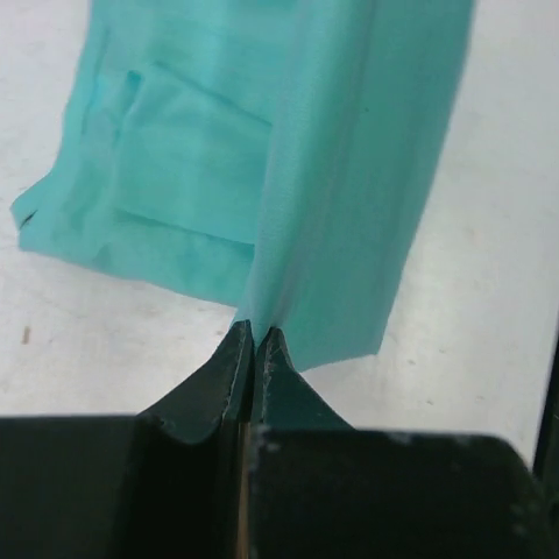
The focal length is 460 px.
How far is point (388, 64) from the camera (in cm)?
25.1
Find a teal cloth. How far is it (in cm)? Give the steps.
Position in the image: (246, 162)
Opposite edges: (74, 85), (425, 197)
Span in pixels = √((425 - 74)² + (197 - 85)²) = 368 px
True span ≈ 23.2 cm
Distance from the camera = focal length × true span / span in pixels = 460 × 23.2 / 368 = 29.0 cm
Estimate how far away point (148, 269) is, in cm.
28.4
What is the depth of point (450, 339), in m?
0.30
